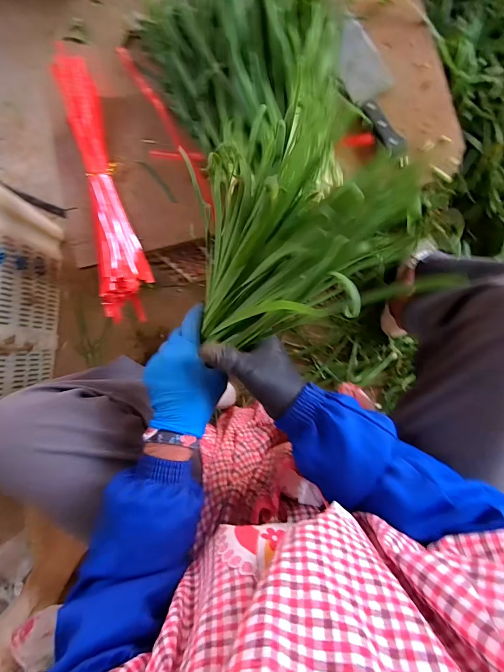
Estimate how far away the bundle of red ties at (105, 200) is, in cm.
49.9
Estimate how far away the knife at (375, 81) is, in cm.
48.2
